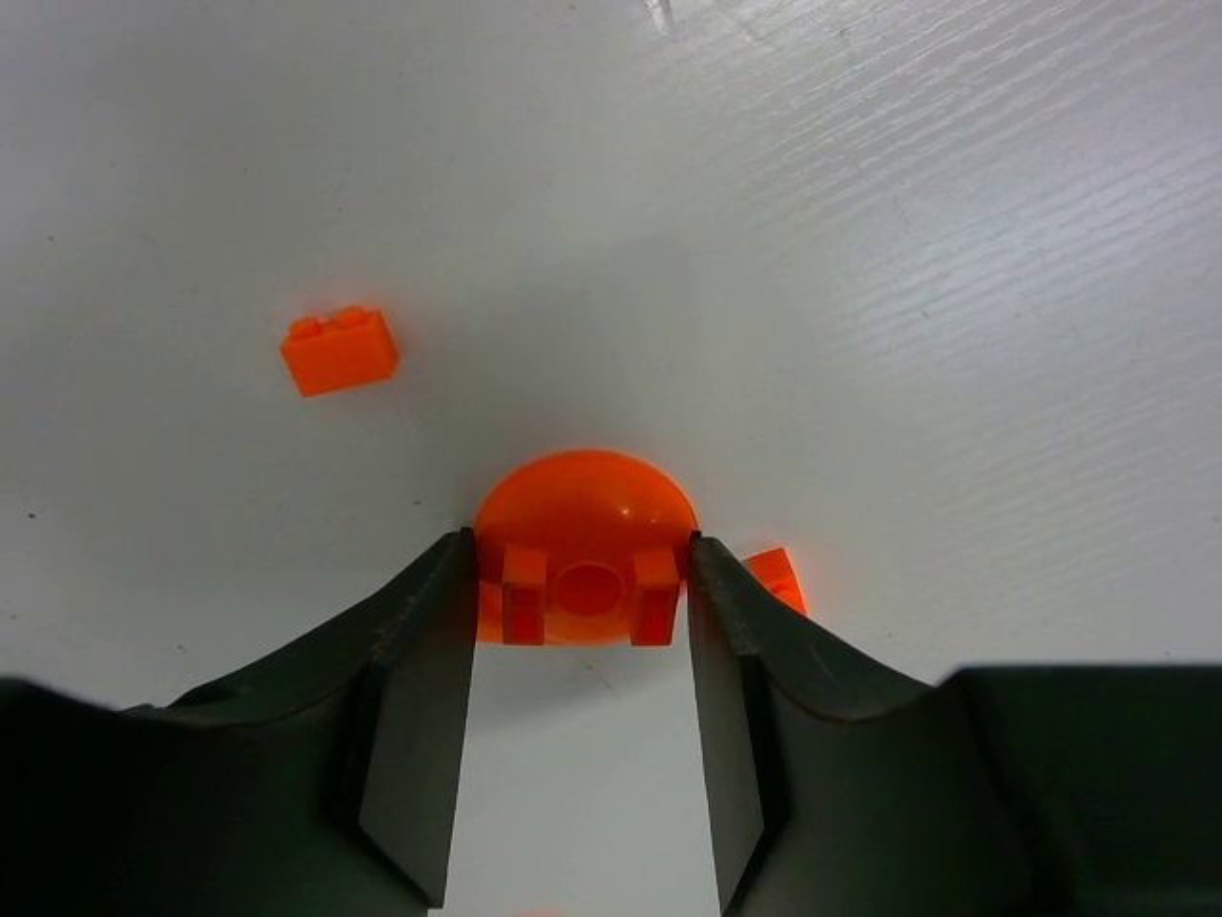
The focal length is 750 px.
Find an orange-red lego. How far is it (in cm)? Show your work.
Position in the image: (340, 352)
Opposite edges: (288, 363), (389, 337)
Apparent span = √((389 − 288)² + (363 − 337)²) = 104 px
True span ≈ 1.7 cm
Distance from the camera = focal length × true span ÷ apparent span = 750 × 1.7 ÷ 104 = 12.3 cm
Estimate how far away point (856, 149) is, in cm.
11.6
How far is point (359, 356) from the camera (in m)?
0.122
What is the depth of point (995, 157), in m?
0.118
